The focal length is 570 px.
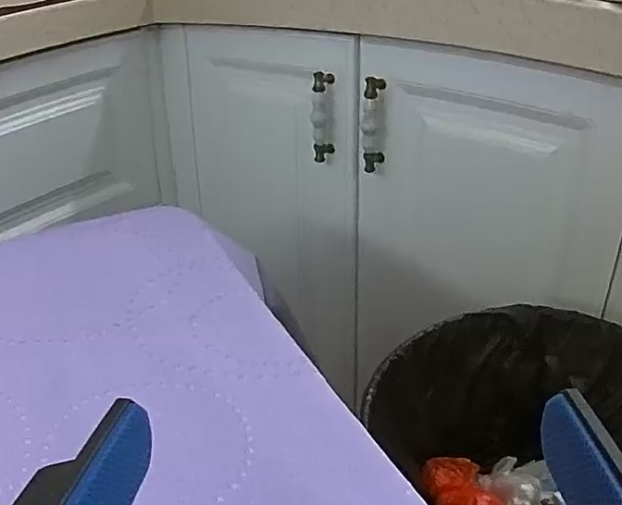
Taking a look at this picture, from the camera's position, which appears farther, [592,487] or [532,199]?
[532,199]

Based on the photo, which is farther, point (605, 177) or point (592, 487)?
point (605, 177)

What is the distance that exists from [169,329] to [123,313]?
0.038 metres

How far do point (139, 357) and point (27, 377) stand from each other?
6.9cm

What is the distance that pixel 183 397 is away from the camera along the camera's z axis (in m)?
0.280

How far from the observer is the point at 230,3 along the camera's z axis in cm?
72.1

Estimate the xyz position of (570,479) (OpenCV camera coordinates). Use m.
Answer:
(0.048, 0.043, 0.093)

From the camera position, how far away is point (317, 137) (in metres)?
0.703

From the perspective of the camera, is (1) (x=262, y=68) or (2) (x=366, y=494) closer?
(2) (x=366, y=494)

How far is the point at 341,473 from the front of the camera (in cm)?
23.8

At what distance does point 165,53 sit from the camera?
873 millimetres

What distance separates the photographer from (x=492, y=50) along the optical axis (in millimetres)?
513

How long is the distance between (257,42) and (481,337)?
19.64 inches

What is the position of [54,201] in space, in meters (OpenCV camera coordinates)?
(-0.403, -0.080, 0.824)

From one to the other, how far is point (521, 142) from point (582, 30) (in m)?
0.147

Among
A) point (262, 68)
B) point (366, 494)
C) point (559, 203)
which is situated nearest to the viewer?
point (366, 494)

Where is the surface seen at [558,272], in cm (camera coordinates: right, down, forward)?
(27.3, 2.2, 58.7)

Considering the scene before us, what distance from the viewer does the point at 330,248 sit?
31.61 inches

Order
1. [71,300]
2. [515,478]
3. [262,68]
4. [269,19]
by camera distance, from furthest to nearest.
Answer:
[262,68], [269,19], [515,478], [71,300]

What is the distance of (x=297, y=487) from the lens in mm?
229

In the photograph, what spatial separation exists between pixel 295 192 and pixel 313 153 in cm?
7.5

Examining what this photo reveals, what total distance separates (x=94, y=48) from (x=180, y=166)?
0.261 metres

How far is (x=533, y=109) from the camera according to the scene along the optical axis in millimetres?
531
